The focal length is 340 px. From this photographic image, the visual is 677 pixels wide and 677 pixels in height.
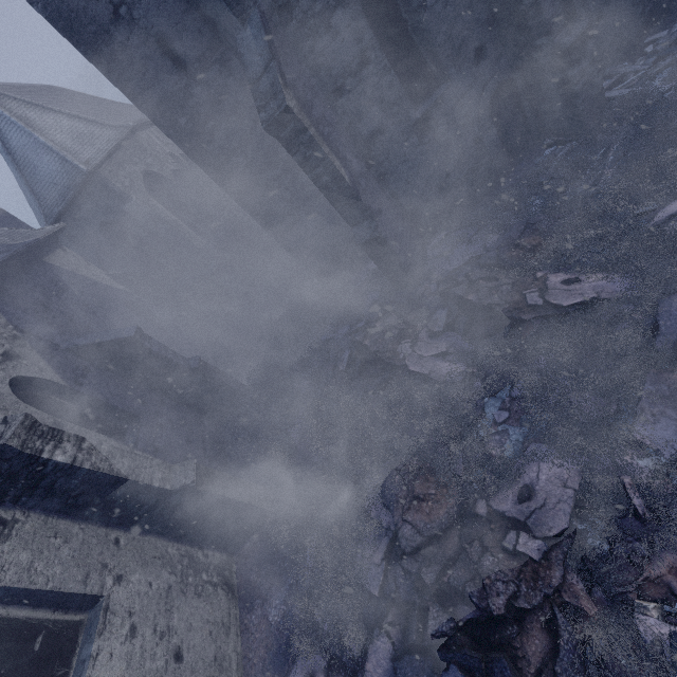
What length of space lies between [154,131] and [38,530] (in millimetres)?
17049

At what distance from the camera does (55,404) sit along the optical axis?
762 centimetres

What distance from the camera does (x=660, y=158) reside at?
589cm

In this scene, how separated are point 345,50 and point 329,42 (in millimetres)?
334

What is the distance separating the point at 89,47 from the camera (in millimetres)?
7145

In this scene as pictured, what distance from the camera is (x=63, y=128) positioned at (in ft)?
42.5

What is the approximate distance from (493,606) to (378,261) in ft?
20.9

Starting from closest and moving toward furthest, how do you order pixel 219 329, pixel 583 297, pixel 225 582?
pixel 583 297, pixel 225 582, pixel 219 329

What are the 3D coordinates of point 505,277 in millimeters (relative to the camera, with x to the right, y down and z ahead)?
(3088, -1127, 6273)

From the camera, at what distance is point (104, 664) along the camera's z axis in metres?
4.73

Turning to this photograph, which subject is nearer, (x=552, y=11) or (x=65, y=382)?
(x=552, y=11)

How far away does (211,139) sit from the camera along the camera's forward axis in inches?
335

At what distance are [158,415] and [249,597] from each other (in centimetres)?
508

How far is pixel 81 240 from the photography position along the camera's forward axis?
45.0 feet

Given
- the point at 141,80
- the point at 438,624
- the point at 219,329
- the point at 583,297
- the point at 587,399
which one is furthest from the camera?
the point at 219,329

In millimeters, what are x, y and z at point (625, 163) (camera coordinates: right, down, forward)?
(5432, -3311, 6402)

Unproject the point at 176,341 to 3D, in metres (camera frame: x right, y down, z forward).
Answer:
(-6.71, 0.11, 13.99)

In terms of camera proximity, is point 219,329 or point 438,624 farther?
point 219,329

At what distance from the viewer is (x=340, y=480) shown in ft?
21.8

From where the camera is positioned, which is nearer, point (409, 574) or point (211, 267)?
point (409, 574)

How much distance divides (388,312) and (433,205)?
10.3 feet

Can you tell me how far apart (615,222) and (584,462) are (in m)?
4.25

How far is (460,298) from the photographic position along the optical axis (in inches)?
261
